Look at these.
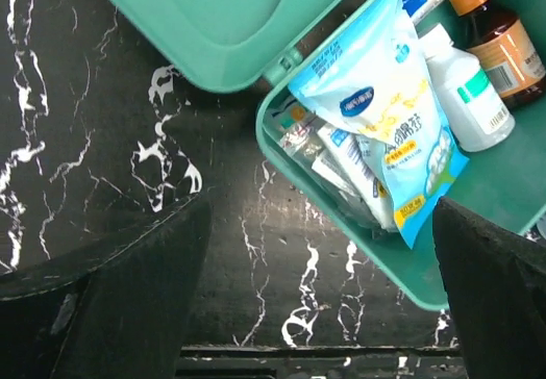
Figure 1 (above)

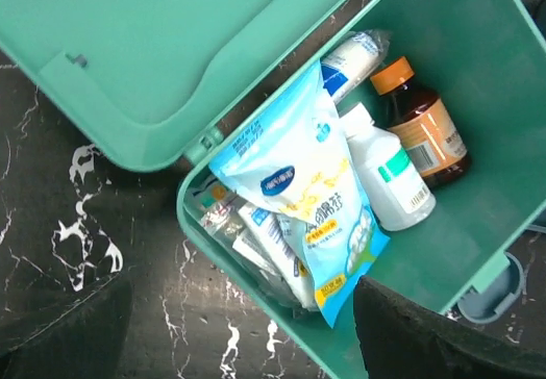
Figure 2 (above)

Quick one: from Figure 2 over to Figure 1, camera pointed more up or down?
Down
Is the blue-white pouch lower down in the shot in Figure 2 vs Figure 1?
Yes
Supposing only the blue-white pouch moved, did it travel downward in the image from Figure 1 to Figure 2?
Yes
